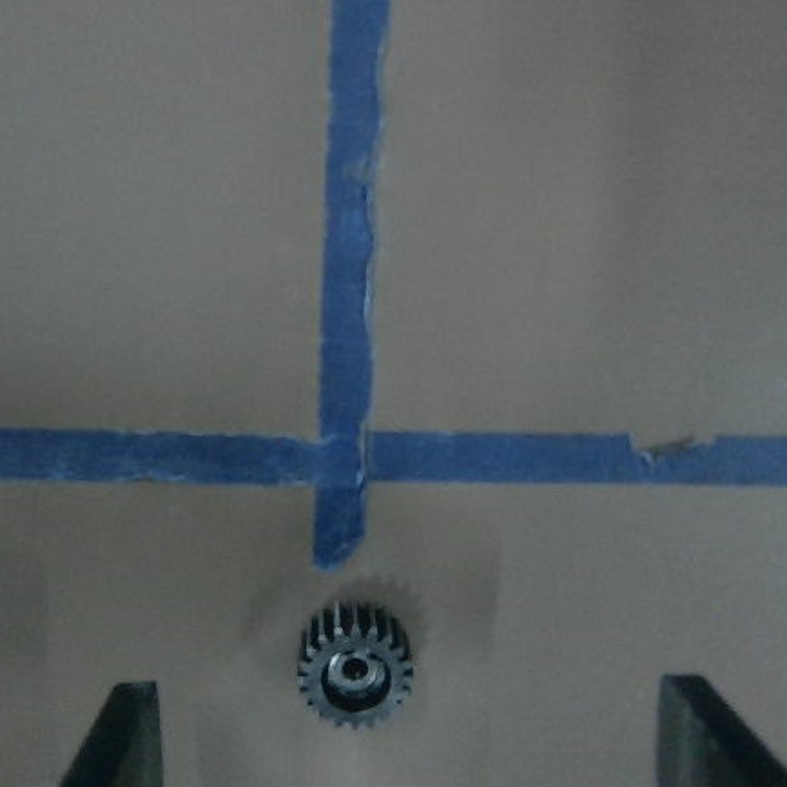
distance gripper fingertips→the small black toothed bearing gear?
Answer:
11 millimeters
